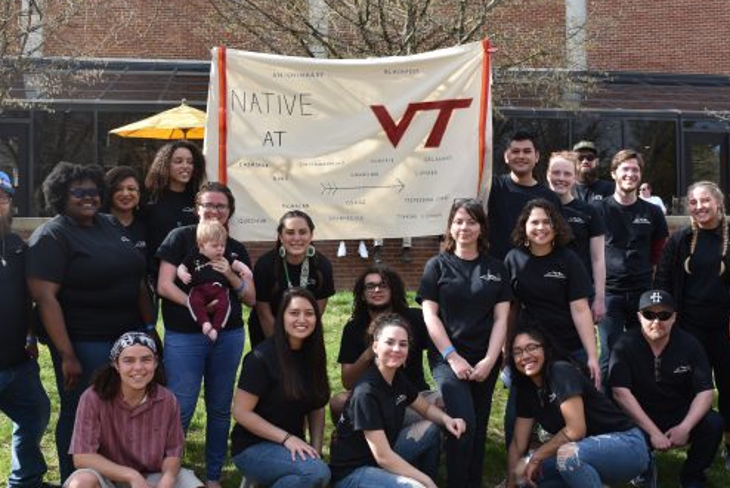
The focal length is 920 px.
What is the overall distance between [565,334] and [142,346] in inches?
91.4

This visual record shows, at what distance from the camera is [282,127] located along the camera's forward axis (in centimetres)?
573

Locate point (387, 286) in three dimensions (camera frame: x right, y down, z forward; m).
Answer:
(0.13, 0.23, 5.06)

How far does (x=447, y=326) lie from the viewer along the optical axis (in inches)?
199

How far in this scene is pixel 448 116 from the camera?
5.80 metres

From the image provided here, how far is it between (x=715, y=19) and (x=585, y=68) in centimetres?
548

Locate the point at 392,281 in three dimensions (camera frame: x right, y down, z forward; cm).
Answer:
(15, 21, 509)

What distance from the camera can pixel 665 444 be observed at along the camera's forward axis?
5.10 meters

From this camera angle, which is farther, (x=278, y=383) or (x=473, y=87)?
(x=473, y=87)

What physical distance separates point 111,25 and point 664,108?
477 inches

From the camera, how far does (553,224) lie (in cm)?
505

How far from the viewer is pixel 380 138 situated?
5792mm

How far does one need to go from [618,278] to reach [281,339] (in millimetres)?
2406

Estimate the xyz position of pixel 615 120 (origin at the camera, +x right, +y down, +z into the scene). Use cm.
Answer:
(559, -275, 2048)

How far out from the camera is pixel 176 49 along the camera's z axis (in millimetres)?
19712

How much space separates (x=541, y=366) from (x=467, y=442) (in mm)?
573

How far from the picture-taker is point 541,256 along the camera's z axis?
17.0 feet

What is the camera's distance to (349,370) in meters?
5.07

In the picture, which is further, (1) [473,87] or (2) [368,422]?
(1) [473,87]

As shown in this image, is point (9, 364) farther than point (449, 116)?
No

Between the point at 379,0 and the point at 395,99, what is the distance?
679cm
